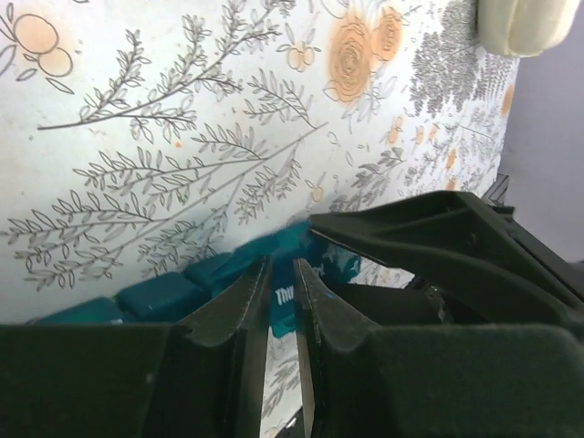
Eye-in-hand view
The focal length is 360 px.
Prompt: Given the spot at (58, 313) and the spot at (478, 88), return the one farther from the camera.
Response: the spot at (478, 88)

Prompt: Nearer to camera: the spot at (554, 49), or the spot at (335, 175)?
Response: the spot at (335, 175)

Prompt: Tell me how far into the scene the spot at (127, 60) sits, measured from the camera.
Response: 4.5 inches

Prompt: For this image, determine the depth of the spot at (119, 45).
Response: 4.4 inches

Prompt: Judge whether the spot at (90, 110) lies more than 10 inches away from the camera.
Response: nope

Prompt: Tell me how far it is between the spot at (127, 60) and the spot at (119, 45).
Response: 0.2 inches

